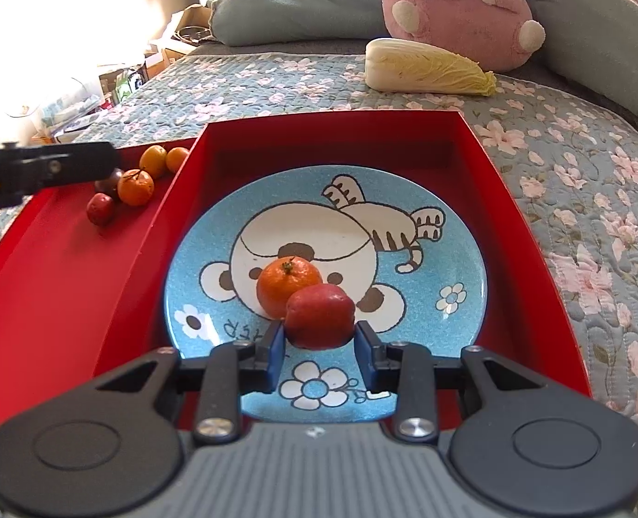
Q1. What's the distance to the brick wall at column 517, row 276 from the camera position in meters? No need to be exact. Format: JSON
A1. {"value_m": null}

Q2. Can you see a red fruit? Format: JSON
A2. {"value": true}

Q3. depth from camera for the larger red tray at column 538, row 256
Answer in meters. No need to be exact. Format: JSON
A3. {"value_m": 0.16}

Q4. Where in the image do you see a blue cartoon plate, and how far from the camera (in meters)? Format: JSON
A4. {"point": [445, 256], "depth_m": 0.23}

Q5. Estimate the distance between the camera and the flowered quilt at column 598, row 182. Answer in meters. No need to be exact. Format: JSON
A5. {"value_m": 0.29}

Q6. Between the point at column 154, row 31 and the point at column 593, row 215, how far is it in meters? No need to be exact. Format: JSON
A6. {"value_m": 2.22}

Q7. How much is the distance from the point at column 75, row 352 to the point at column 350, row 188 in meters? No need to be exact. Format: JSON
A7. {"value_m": 0.26}

